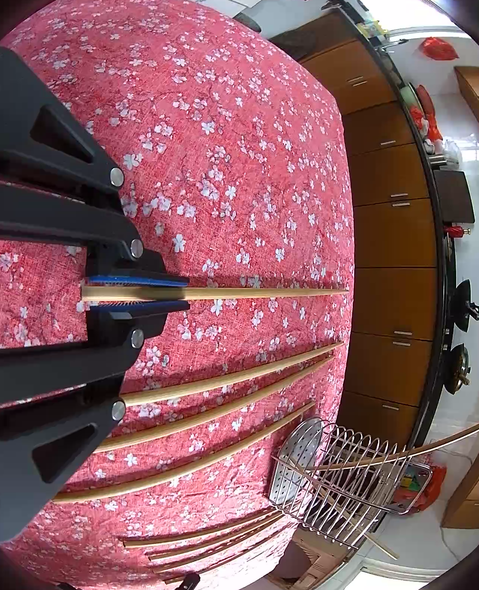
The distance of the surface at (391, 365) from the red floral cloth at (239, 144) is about 51.8 inches.
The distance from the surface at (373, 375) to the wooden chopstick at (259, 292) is 51.0 inches.
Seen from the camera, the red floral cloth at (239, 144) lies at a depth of 6.0 inches.
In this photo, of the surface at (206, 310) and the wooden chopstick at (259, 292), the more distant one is the wooden chopstick at (259, 292).
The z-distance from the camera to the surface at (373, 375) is 43.8 inches.
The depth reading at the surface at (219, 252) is 5.8 inches.
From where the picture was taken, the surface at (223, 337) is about 6.0 inches away.
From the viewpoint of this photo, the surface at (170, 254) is 5.0 inches away.
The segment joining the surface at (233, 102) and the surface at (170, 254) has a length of 5.7 inches.
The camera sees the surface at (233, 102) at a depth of 5.7 inches.
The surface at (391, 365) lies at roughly 40.7 inches from the camera.
